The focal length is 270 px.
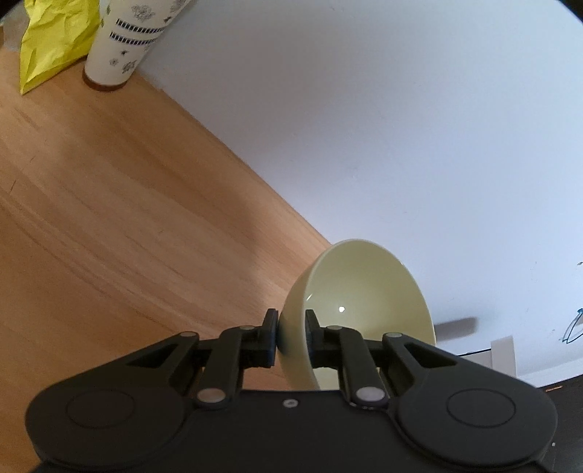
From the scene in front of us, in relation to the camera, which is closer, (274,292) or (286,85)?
(286,85)

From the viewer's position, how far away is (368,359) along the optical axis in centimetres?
7.5

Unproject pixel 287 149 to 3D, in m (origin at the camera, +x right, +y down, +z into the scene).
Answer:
(-0.008, -0.131, 0.338)

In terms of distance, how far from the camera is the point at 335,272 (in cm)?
18.2

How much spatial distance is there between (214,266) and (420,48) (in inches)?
12.60

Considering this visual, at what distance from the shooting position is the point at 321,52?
226 millimetres

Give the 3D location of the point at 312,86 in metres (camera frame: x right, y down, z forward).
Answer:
(0.020, -0.180, 0.261)

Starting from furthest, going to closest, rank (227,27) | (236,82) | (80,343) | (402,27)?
(236,82)
(227,27)
(402,27)
(80,343)

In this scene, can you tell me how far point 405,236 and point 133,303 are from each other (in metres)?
0.40

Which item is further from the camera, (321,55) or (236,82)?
(236,82)

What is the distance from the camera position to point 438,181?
32.6 centimetres

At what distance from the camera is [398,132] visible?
0.933 ft

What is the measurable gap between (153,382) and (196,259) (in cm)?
22.4

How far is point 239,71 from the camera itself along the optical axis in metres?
0.26

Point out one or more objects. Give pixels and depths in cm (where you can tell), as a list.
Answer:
- yellow bag (50, 39)
- pale yellow-green bowl (359, 302): 18.9 cm

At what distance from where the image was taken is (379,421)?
5.0 cm

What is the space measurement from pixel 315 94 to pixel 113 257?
265 millimetres

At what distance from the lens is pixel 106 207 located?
0.21m
